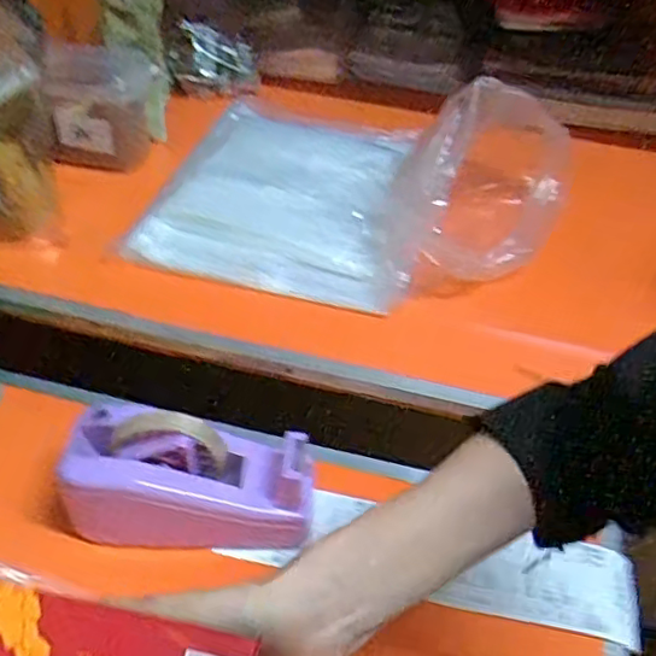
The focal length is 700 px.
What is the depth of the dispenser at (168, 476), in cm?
56.8
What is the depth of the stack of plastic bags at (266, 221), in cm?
76.1
